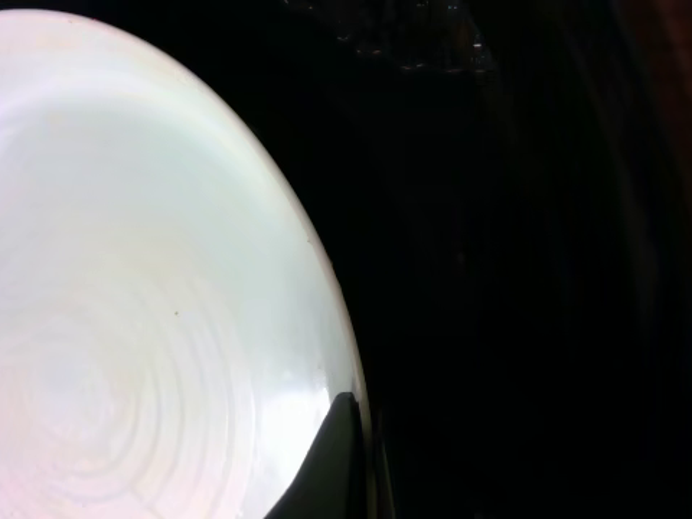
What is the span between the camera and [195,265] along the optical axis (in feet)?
0.39

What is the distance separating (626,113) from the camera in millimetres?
83

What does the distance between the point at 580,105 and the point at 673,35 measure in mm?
19

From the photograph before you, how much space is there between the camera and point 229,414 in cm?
11.8

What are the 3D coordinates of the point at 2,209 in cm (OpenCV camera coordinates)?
(-10.4, -1.5, 14.2)

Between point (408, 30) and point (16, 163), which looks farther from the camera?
point (16, 163)

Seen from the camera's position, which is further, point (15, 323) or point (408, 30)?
point (15, 323)

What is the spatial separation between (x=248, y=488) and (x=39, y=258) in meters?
0.09

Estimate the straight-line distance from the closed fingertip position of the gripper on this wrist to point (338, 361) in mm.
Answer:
15

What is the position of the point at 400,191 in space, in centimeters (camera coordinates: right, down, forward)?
(1.1, -1.4, 9.4)

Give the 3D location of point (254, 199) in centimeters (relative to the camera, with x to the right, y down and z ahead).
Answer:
(-2.2, -1.4, 11.1)

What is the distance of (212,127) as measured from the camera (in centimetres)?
11.2

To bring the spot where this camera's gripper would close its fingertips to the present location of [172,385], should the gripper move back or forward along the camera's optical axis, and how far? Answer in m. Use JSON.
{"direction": "forward", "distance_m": 0.028}

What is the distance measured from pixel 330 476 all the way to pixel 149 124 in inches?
3.83

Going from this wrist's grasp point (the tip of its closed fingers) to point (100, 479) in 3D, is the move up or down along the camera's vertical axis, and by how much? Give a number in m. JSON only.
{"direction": "down", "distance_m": 0.028}

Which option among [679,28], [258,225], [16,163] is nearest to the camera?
[679,28]

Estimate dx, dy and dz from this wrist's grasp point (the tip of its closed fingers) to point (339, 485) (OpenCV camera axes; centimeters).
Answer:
(-0.2, -0.4, -3.2)

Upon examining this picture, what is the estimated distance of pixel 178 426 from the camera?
0.404ft

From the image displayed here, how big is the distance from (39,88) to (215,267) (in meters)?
0.07

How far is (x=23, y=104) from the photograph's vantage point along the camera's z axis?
13.3 cm

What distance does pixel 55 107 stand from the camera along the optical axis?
0.13 metres

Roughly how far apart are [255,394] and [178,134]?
0.220ft

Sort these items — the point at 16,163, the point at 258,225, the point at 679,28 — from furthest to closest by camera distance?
the point at 16,163
the point at 258,225
the point at 679,28

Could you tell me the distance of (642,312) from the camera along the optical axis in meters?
0.08

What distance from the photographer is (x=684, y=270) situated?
81 millimetres

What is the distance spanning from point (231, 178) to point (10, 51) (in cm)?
7.6
